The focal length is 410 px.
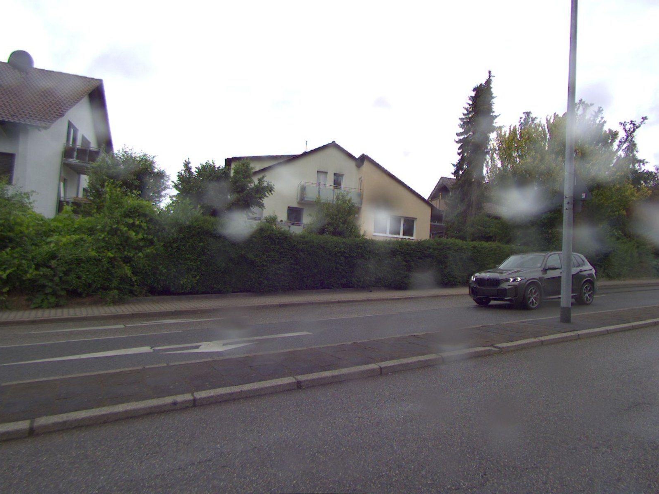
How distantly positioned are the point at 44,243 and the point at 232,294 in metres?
5.81

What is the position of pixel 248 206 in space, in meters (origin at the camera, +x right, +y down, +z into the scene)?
(-4.91, -2.32, 24.30)

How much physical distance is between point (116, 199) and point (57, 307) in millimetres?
3874

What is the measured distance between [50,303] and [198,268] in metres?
4.29

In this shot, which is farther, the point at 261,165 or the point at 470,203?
the point at 470,203

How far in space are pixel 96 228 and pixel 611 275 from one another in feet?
107

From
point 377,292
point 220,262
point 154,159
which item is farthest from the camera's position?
point 154,159

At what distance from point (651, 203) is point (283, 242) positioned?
33485 mm

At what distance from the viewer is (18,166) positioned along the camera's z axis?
1766cm

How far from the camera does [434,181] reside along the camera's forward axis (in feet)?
152

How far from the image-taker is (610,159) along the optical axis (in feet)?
90.0

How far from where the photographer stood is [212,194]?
23.6m

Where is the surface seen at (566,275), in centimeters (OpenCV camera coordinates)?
(517, 60, 904)

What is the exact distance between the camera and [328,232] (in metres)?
17.1

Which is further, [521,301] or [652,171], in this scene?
[652,171]

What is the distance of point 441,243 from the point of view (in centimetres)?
2014

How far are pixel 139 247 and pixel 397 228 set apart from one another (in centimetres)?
2016

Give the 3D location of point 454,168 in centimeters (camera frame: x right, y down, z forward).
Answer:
(1035, -625, 3398)

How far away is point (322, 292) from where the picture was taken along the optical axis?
15.7 metres

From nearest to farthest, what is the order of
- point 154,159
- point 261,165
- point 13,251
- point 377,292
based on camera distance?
point 13,251 < point 377,292 < point 154,159 < point 261,165

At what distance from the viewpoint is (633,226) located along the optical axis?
34.2 m

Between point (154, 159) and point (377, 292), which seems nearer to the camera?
point (377, 292)

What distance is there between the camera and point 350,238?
17.3 m
